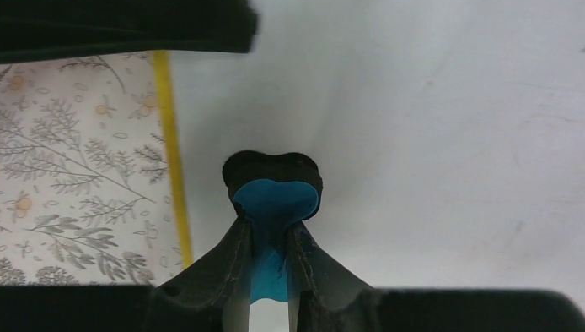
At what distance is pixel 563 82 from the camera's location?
126 millimetres

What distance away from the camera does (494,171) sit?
149mm

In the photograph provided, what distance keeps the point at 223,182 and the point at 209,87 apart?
42 mm

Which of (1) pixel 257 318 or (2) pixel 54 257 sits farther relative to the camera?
(2) pixel 54 257

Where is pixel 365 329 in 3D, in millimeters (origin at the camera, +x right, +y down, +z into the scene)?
(7, 16, 35)

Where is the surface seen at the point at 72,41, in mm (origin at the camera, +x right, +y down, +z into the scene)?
(-55, -31, 89)

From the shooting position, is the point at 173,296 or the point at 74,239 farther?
the point at 74,239

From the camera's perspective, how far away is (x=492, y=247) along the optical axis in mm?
177

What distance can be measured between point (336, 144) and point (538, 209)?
96 mm

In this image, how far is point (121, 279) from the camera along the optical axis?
27.1 centimetres

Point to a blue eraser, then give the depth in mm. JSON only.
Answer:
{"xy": [275, 201], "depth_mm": 131}

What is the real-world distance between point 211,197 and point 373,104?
0.077 metres

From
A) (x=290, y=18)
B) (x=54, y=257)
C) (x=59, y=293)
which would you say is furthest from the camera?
(x=54, y=257)

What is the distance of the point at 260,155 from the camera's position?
0.463 feet

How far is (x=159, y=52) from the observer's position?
0.117 meters

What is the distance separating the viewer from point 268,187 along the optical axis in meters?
0.128

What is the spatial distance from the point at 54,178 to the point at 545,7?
0.322m

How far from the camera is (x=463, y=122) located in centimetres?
13.5
